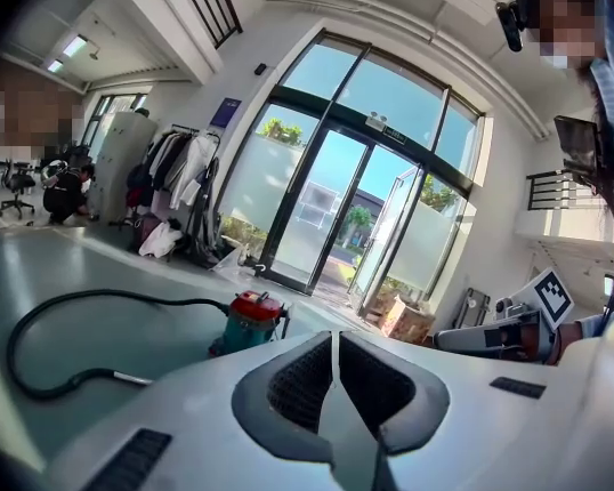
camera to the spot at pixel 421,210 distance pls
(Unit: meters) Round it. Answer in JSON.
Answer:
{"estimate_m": 2.2}
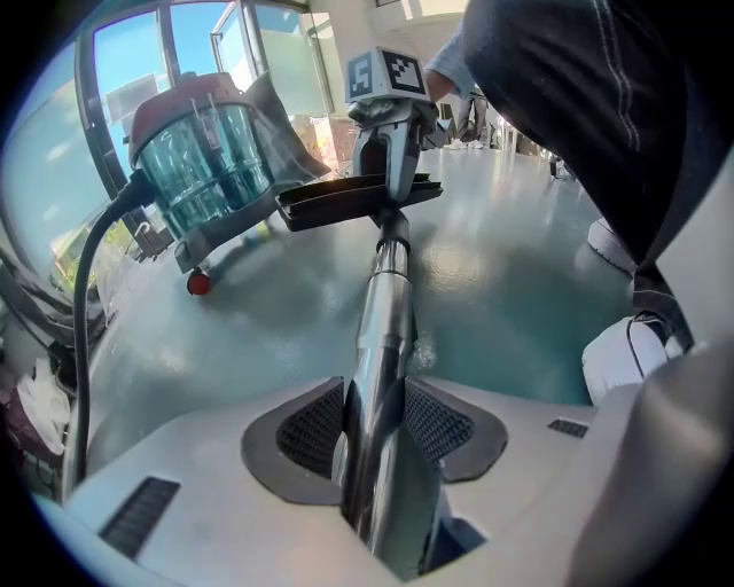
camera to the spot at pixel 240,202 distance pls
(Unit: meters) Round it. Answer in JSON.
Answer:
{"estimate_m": 0.3}
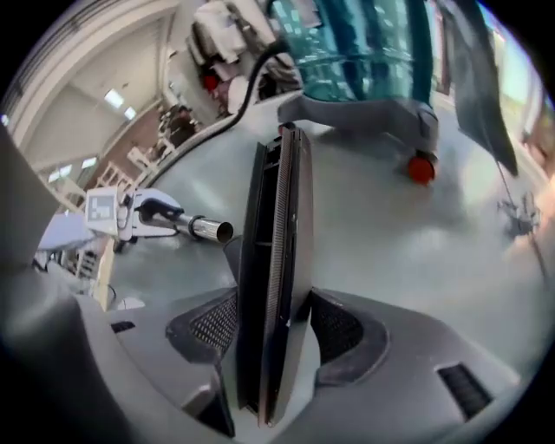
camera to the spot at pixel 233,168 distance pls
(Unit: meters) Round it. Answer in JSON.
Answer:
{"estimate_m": 0.3}
